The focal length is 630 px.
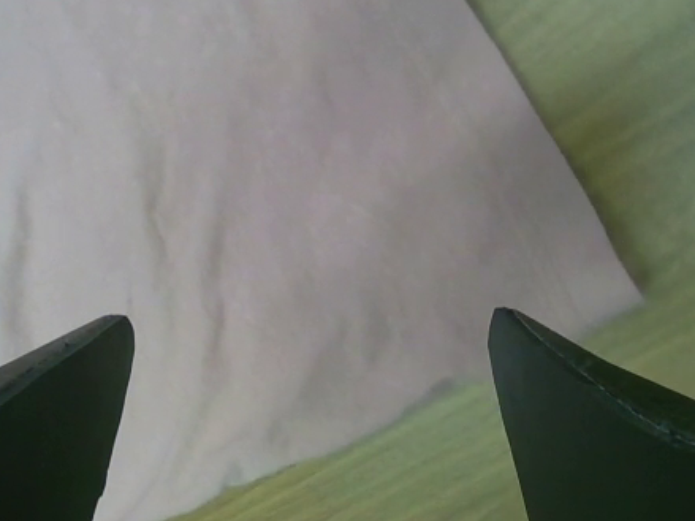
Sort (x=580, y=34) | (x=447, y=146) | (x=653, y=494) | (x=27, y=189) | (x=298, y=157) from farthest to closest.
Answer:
(x=27, y=189) > (x=298, y=157) > (x=447, y=146) > (x=580, y=34) > (x=653, y=494)

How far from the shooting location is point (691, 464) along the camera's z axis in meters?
0.068

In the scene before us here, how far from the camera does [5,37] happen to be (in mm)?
271

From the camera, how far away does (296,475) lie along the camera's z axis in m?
0.280

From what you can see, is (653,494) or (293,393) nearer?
(653,494)

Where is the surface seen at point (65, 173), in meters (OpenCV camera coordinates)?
(-0.128, -0.040, 0.279)

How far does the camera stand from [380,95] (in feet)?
0.717

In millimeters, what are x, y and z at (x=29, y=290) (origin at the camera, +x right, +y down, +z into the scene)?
(-160, 15, 309)

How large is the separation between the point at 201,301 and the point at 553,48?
0.562ft

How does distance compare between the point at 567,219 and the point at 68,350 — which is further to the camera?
the point at 567,219

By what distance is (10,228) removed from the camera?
302mm

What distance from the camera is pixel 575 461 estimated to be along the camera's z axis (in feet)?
0.331

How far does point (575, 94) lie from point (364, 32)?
0.073 metres

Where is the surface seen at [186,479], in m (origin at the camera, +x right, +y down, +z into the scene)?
(-0.079, 0.107, 0.305)

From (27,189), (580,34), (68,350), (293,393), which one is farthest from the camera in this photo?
(27,189)

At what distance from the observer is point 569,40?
0.193 m

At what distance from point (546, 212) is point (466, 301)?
0.043 meters

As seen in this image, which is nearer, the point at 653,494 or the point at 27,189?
the point at 653,494

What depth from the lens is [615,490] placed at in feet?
0.285

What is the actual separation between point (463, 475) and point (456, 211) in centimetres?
10.6

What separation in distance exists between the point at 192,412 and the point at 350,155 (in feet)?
0.480

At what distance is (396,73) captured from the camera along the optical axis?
0.214 m

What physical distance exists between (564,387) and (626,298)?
0.119 m
